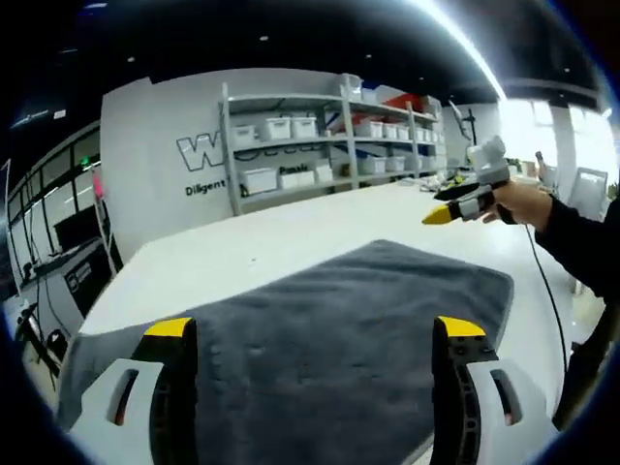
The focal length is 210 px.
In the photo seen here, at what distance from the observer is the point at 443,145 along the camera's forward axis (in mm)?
3635

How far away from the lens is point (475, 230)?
0.435 metres

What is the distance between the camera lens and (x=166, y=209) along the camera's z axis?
2065 millimetres

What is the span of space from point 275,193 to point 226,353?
7.224ft

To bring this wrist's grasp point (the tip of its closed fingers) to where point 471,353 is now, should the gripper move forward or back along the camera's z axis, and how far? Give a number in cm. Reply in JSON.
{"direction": "back", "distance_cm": 6.6}

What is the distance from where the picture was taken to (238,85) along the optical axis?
7.098 ft

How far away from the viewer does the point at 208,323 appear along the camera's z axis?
0.825ft

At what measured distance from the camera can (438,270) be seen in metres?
0.303

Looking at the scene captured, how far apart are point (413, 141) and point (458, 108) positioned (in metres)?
3.103

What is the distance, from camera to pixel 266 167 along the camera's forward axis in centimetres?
264.1

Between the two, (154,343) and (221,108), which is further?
(221,108)

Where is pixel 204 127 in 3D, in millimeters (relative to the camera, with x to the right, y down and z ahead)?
(-1384, -1328, 2108)

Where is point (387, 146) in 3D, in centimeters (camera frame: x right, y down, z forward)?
(138.5, -161.0, 349.2)

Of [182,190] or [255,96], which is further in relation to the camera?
[182,190]

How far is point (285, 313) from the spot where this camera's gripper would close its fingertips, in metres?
0.160

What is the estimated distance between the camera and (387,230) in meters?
0.535

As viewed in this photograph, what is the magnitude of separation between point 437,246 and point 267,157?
8.572 ft

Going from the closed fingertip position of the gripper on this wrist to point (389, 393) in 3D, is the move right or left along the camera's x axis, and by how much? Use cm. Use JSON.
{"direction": "right", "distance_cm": 7.0}

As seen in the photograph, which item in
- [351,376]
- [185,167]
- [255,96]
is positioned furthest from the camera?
[185,167]

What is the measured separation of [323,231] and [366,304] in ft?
1.163

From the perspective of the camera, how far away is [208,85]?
196.4cm

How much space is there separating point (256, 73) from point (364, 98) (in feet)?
5.306

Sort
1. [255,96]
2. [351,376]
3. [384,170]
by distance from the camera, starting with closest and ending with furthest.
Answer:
1. [351,376]
2. [255,96]
3. [384,170]

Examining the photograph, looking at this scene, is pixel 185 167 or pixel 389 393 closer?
pixel 389 393

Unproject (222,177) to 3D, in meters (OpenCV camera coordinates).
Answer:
(-1.164, -0.689, 2.379)

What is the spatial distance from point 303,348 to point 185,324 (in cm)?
15.2

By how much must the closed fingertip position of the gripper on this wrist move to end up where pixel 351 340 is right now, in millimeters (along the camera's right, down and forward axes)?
(45, 72, 82)
